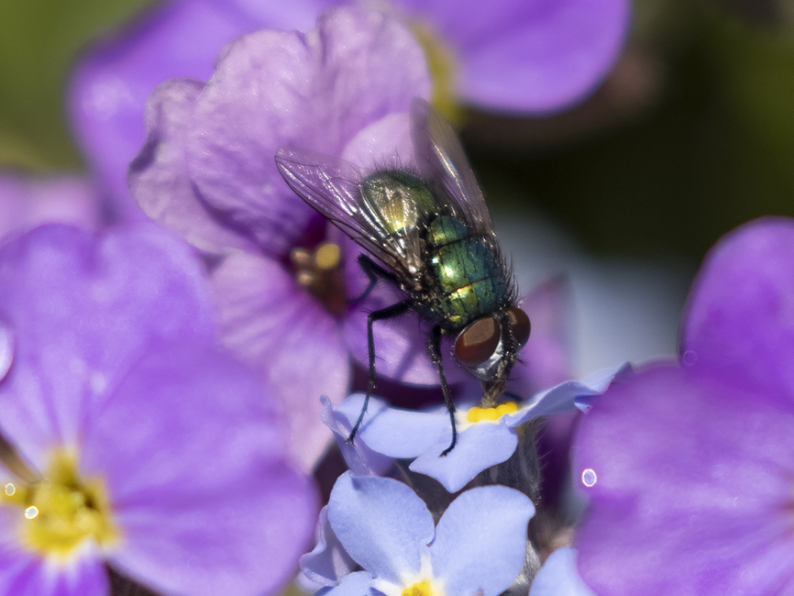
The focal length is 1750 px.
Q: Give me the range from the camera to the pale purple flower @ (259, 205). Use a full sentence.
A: The pale purple flower @ (259, 205) lies at roughly 5.0 cm from the camera.
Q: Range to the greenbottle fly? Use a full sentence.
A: From the lens, the greenbottle fly is about 5.3 cm away.
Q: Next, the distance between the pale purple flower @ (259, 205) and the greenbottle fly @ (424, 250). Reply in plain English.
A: Straight-line distance, the pale purple flower @ (259, 205) to the greenbottle fly @ (424, 250): 0.6 cm.
